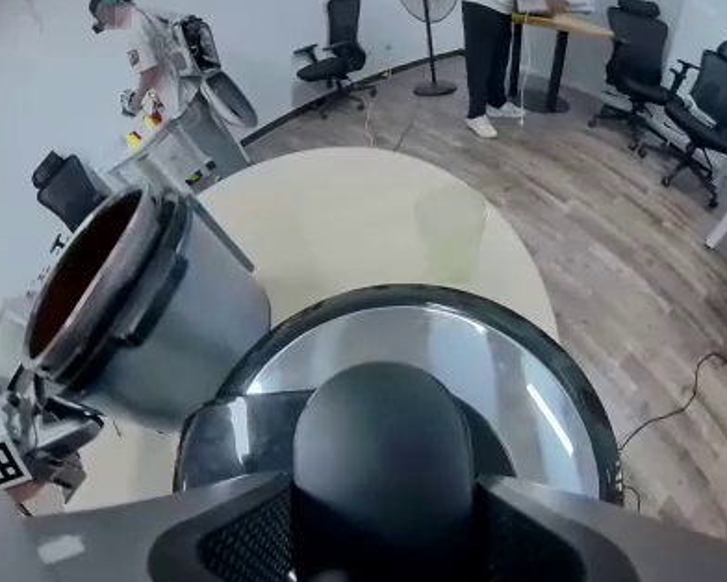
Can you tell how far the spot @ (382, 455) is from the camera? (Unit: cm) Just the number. 7
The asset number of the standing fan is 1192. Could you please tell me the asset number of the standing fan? 1192
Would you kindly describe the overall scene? A round, light-coloured table holds a translucent pale green cup, with a large pot-like container tilted at the left and a shiny, black-rimmed round object in the foreground. Behind it is a room with a wood-look floor, black office chairs and a standing fan. One person wearing a backpack is at the upper left, and another in dark trousers and white shoes stands near a wooden table.
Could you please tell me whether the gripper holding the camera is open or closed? I can't tell for certain, because the tips of its jaws aren't clearly visible in this view.
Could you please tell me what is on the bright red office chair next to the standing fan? That chair is black, not red.
